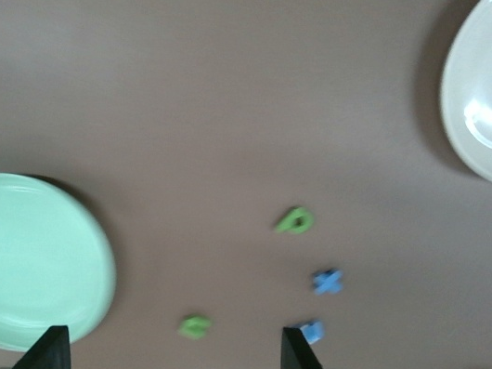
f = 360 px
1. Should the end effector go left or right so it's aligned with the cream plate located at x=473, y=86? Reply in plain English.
To line up with the cream plate located at x=473, y=86, the gripper must shift right.
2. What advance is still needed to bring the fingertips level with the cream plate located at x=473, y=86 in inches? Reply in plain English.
The gripper's remaining advance to be level with the cream plate located at x=473, y=86 is 6.5 inches.
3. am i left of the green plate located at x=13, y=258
No
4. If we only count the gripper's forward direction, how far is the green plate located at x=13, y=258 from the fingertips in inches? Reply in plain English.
Measured along the approach axis, the fingertips are short of the green plate located at x=13, y=258 by 8.9 inches.
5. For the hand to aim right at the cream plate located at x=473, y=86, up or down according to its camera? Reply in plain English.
Aiming the end effector at the cream plate located at x=473, y=86 requires, in the camera image, a move up.
